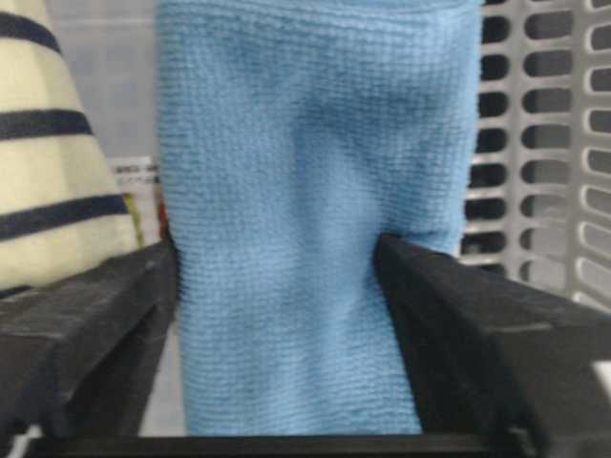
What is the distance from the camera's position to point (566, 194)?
0.254m

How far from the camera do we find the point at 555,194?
10.12 inches

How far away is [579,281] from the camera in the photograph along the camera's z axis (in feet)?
0.835

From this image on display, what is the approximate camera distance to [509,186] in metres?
0.259

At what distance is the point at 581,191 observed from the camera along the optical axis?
0.247 meters

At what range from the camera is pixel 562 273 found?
0.264 m

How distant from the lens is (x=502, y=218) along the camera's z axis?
0.262 metres

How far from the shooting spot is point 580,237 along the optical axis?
251 mm
